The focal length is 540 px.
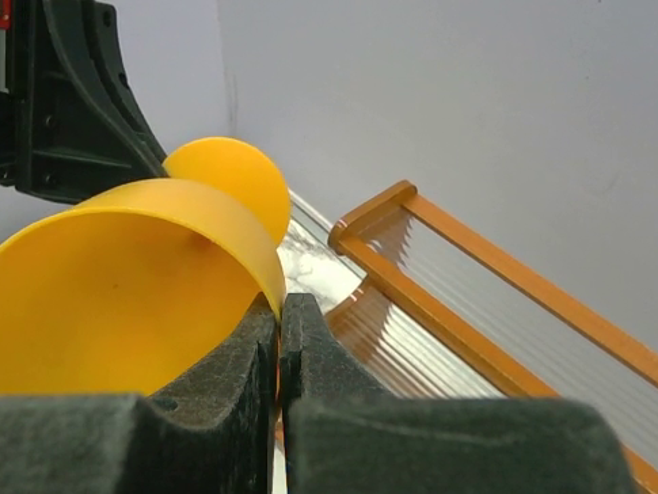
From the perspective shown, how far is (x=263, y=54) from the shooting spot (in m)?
0.827

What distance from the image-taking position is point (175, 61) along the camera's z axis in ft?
2.836

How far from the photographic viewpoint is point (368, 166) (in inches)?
29.82

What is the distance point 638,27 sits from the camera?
1.363 feet

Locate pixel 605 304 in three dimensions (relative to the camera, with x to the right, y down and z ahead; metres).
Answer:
(0.286, 0.059, 0.560)

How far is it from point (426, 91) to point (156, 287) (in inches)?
19.67

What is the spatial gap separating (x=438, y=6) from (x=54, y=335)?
0.514m

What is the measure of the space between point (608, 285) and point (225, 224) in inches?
20.15

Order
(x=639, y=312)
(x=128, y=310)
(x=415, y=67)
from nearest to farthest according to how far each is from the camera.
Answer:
(x=128, y=310), (x=639, y=312), (x=415, y=67)

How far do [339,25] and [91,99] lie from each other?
48.1 centimetres

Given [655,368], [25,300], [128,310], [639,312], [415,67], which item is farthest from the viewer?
[415,67]

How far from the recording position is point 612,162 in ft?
1.583

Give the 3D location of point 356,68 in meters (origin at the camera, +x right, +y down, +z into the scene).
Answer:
(0.035, -0.229, 0.682)

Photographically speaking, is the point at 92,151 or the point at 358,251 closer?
the point at 92,151

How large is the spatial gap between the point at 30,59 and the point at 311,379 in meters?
0.237

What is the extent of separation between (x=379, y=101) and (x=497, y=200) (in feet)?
0.642

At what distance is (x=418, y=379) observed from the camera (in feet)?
2.246

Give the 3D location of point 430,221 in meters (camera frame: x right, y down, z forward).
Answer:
(0.093, -0.023, 0.494)

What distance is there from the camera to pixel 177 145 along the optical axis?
96.6cm

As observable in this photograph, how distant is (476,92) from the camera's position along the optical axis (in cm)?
56.0

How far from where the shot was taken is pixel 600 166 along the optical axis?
1.619ft

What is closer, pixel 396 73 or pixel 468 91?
pixel 468 91

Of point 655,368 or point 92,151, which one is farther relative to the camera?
point 655,368
